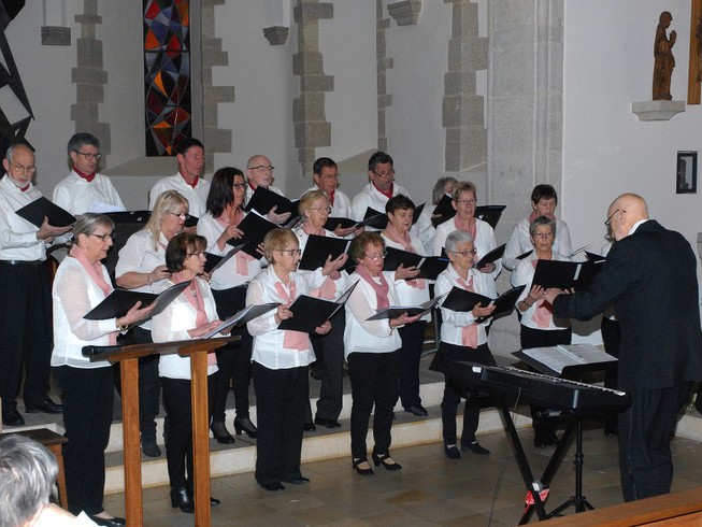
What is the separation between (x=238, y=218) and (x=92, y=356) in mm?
2304

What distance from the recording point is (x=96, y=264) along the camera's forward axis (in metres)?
4.75

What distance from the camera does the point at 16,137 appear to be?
1059 cm

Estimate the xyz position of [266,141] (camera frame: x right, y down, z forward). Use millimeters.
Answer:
(-939, -1349, 11588)

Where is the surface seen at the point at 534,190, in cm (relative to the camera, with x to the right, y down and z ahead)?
(121, -48, 690)

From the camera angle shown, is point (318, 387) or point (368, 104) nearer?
point (318, 387)

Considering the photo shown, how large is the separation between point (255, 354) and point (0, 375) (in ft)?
4.75

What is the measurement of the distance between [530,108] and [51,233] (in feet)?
12.2

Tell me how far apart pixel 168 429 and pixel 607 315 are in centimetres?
313

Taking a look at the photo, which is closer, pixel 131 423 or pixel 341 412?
pixel 131 423

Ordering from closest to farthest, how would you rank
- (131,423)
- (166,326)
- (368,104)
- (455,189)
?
(131,423) → (166,326) → (455,189) → (368,104)

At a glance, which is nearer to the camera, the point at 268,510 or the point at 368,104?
the point at 268,510

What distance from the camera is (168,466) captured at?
5267mm

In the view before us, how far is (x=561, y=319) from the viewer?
254 inches

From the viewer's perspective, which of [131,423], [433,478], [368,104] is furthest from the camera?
[368,104]

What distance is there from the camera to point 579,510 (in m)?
4.77

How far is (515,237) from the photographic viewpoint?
280 inches

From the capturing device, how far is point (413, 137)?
10.3 m

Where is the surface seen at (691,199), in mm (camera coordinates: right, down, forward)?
(2699, -507, 8323)

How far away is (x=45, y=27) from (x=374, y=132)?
3.68 m

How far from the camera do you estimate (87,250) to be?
4664 millimetres

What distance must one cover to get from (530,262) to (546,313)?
32 cm

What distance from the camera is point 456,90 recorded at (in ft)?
32.2
